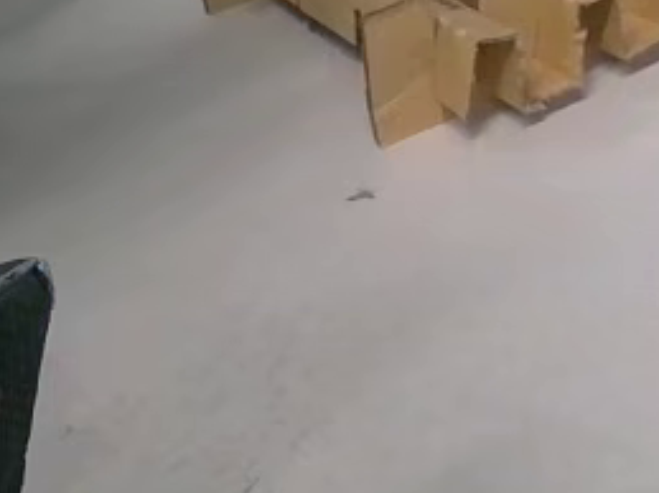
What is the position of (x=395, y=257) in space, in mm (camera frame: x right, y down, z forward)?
(19, 3, 291)

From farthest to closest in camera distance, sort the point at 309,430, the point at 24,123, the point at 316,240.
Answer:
the point at 24,123 → the point at 316,240 → the point at 309,430

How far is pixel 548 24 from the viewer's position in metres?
0.331

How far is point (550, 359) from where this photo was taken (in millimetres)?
254

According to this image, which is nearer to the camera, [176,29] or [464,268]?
[464,268]

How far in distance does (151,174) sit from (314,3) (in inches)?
3.86

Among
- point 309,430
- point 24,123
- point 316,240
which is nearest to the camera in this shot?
point 309,430

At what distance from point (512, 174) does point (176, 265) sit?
10.8cm

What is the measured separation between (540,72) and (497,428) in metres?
0.141

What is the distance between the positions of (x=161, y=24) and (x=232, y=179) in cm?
12.6

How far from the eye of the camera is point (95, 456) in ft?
0.816

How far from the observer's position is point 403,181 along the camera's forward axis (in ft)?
1.051

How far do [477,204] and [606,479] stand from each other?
10.6cm

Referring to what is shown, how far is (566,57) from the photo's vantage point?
329mm

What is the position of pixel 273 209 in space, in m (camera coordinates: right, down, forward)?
(-0.018, -0.012, 0.317)

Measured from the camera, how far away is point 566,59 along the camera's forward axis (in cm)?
33.0

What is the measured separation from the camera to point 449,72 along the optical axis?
321 millimetres

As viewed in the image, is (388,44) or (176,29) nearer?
(388,44)

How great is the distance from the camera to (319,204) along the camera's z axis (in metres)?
0.316

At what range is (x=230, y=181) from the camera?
1.090 ft

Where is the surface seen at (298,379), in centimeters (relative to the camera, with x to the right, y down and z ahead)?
(-0.8, 3.4, 26.0)

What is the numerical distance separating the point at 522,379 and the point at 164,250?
119mm

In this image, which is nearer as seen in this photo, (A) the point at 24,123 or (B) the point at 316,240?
(B) the point at 316,240
